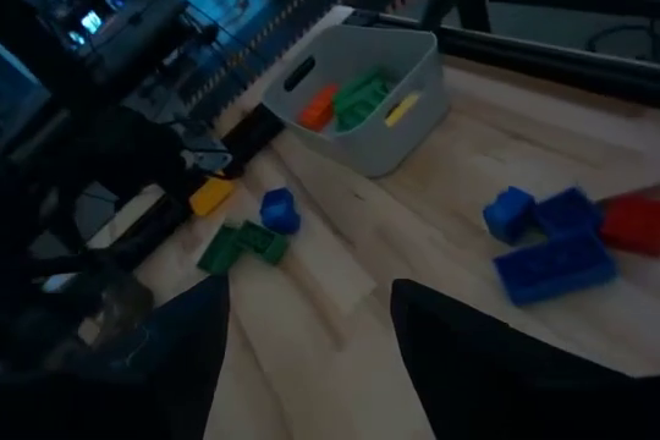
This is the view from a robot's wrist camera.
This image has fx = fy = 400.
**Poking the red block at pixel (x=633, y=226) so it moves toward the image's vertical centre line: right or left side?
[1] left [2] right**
2

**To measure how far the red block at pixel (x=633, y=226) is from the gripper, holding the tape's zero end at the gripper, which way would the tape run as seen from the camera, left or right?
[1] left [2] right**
2

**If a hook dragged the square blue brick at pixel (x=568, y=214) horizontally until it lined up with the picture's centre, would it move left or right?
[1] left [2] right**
1

